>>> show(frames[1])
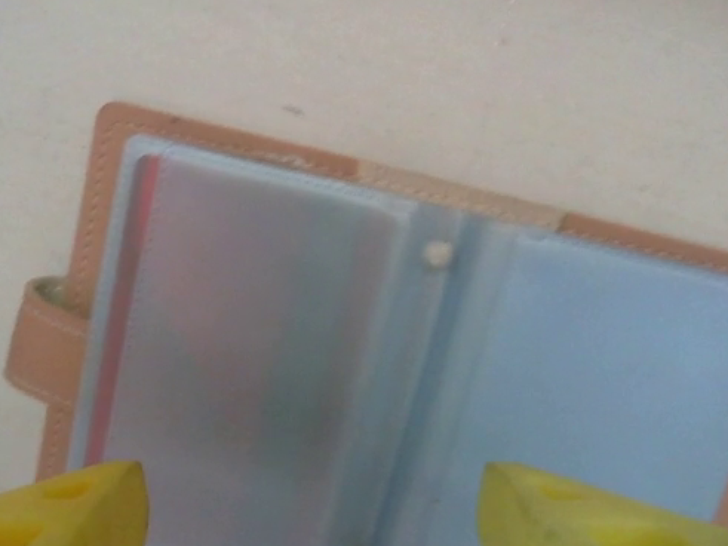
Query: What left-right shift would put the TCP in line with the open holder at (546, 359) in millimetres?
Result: 47 mm to the right
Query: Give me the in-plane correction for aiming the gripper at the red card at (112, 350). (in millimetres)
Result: 44 mm to the left / 2 mm up
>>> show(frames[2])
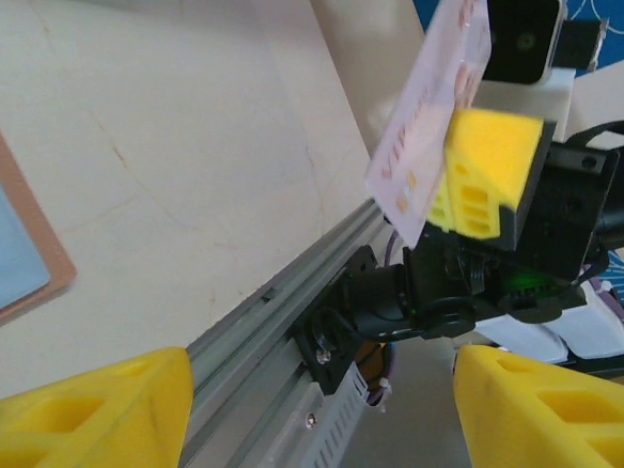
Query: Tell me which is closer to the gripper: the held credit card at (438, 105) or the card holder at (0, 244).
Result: The held credit card
